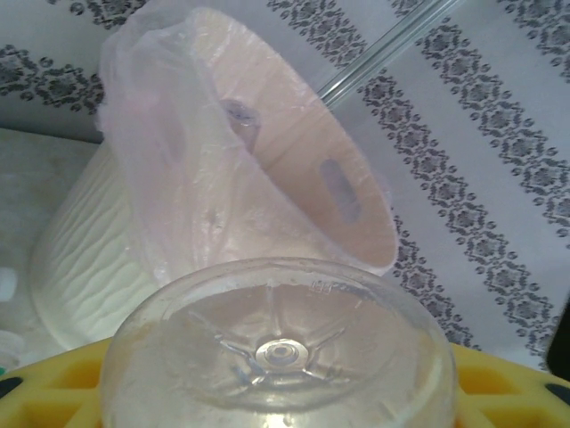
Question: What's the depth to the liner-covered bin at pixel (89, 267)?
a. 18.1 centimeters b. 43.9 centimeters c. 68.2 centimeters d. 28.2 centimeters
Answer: d.

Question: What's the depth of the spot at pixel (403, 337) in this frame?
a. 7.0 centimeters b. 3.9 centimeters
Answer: a.

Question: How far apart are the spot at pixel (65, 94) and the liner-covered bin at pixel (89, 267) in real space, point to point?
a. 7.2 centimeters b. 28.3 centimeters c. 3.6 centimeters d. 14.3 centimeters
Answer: b.

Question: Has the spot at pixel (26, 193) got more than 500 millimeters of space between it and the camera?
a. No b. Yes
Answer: a.

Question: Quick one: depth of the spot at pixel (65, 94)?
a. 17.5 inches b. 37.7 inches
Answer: a.

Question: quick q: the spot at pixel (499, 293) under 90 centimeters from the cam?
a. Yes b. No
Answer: a.

